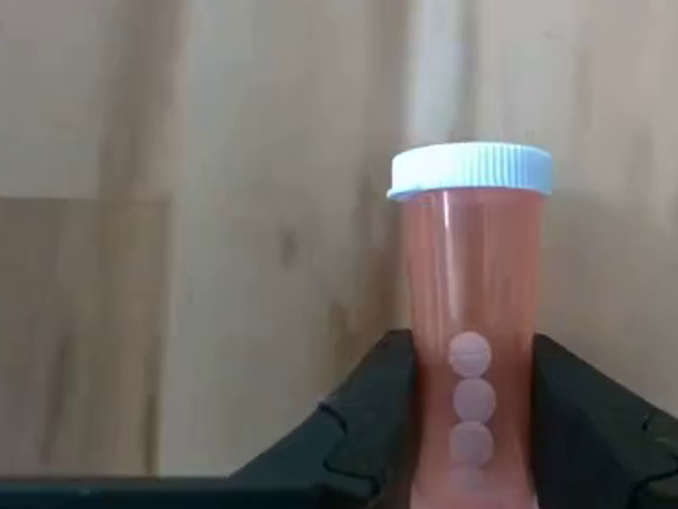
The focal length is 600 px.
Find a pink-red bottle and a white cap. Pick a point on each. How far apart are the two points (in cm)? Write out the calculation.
Pink-red bottle: at (470, 374), depth ~ 9.0 cm
White cap: at (470, 173), depth ~ 9.0 cm
Gap across the image ~ 3.1 cm
Depth gap = 9.0 - 9.0 = 0.0 cm
Total distance = sqrt(gap across the image**2 + depth gap**2) = sqrt(3.1**2 + 0.0**2) = 3.1 cm
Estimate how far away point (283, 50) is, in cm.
11.4
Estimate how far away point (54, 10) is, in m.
0.112
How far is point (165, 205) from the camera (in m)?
0.112
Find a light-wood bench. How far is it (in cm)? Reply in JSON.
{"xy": [110, 145], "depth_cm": 11.2}
